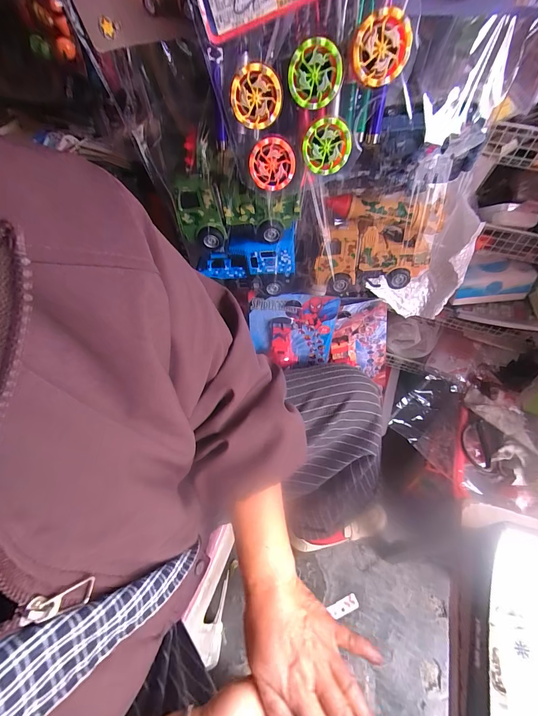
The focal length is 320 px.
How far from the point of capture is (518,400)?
58.7cm

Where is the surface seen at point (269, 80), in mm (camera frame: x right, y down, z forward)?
(0, -220, 248)

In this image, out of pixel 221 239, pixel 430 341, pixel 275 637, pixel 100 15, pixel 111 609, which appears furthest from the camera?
pixel 430 341

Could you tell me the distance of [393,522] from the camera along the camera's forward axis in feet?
2.34

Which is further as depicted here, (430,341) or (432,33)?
(430,341)

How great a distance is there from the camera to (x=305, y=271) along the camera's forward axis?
474 mm

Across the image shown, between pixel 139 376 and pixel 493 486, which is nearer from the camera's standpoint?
pixel 139 376

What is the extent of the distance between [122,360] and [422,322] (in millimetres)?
603

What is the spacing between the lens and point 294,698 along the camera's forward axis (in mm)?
275

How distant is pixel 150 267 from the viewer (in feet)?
0.57

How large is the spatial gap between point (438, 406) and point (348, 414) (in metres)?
0.25

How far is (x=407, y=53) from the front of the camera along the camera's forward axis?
23.2 cm

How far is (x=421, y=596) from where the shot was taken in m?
0.69

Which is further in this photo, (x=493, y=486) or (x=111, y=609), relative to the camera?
(x=493, y=486)

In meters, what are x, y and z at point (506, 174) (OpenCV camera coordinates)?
(0.364, -0.282, 0.484)

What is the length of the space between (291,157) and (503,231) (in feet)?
1.25

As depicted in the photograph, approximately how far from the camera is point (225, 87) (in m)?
0.28

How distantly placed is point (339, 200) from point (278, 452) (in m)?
0.30

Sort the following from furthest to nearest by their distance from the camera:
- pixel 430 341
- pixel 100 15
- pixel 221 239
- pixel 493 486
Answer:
1. pixel 430 341
2. pixel 493 486
3. pixel 221 239
4. pixel 100 15

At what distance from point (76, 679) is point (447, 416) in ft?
2.00

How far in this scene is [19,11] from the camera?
1.07 m

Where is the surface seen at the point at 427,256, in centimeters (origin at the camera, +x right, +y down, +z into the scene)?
(19.8, -12.7, 39.5)

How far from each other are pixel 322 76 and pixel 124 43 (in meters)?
0.17
